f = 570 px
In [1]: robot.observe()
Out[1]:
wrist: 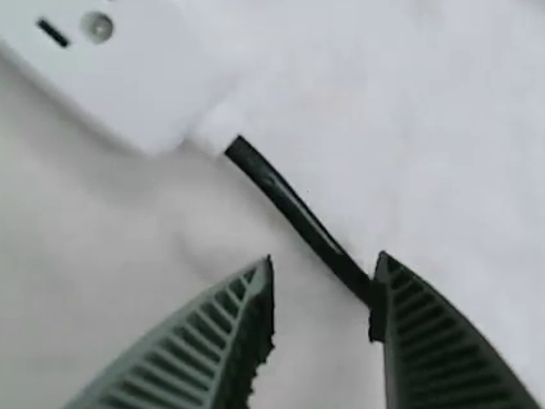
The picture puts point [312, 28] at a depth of 130 mm.
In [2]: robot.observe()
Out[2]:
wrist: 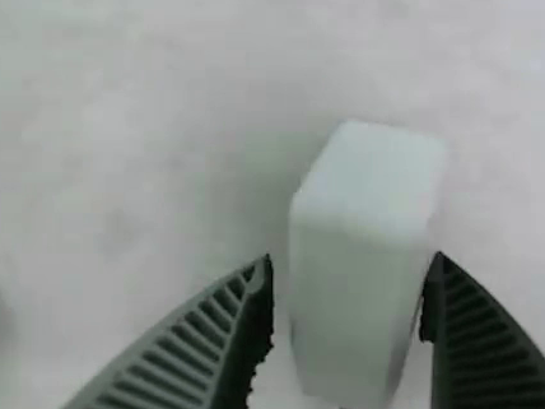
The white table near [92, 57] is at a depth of 102 mm.
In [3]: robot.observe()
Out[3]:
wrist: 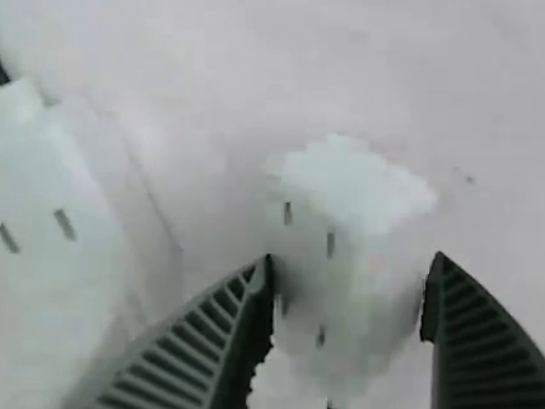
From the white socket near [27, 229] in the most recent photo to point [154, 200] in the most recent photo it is 30 mm.
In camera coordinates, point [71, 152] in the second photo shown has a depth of 113 mm.
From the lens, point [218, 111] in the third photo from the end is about 116 mm away.
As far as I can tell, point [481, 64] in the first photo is 132 mm from the camera.
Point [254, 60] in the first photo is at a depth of 130 mm.
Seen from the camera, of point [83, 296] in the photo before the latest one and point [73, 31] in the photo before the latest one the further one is point [83, 296] in the photo before the latest one.
